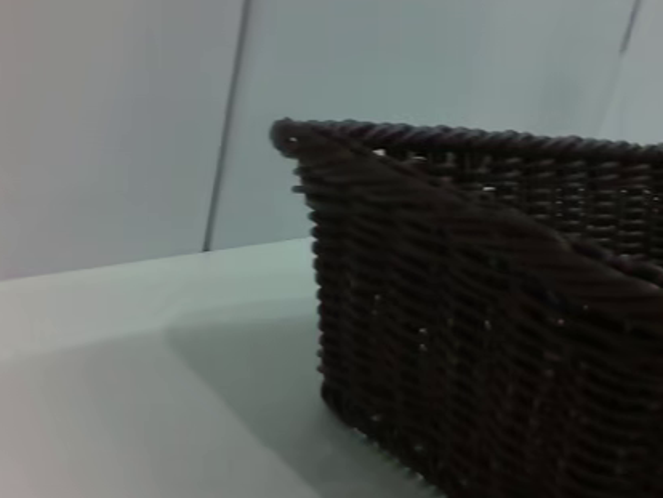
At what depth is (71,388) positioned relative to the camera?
41.4 centimetres

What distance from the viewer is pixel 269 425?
419 mm

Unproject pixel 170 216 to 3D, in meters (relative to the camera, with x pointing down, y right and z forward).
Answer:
(-0.018, -0.090, 0.544)

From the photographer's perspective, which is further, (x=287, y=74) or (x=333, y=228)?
(x=287, y=74)

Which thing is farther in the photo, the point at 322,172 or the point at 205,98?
the point at 205,98

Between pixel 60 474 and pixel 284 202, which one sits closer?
pixel 60 474

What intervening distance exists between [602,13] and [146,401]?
0.481m

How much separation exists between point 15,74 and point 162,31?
0.079m

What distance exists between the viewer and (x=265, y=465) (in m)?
0.390

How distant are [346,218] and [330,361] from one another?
0.076 metres

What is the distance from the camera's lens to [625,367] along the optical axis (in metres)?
0.302

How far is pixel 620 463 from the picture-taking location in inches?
12.59

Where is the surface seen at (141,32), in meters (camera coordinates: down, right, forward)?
(-0.106, -0.093, 0.479)

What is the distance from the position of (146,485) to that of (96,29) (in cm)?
22.1

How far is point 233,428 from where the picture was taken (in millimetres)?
411

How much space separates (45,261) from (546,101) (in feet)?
1.297

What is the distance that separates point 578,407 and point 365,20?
313 mm

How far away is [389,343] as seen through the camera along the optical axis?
38.6 centimetres

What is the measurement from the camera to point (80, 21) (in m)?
0.454

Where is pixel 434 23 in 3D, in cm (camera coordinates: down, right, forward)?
(-14.0, 6.4, 60.6)

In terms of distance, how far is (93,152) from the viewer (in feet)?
1.608
